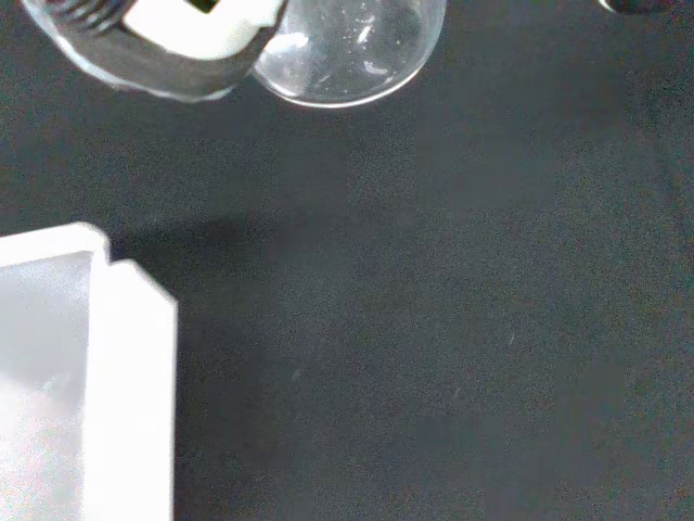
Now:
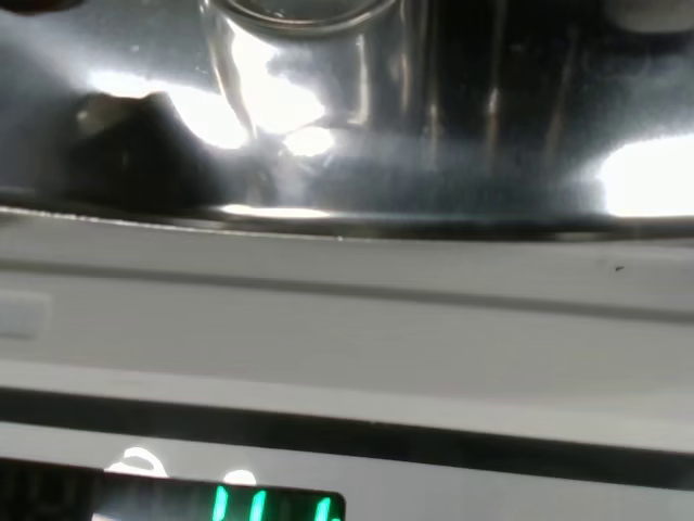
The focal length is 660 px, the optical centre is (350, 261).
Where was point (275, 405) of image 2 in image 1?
out of view
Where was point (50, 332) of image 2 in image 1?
out of view
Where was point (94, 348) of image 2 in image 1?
out of view
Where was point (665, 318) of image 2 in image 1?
out of view
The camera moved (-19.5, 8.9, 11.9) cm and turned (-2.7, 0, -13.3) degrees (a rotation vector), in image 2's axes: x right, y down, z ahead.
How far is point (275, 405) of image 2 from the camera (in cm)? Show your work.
In image 1: out of view, so can't triangulate
Depth ≈ 11.5 cm
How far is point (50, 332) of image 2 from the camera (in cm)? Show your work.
In image 1: out of view, so can't triangulate
Depth ≈ 12.0 cm
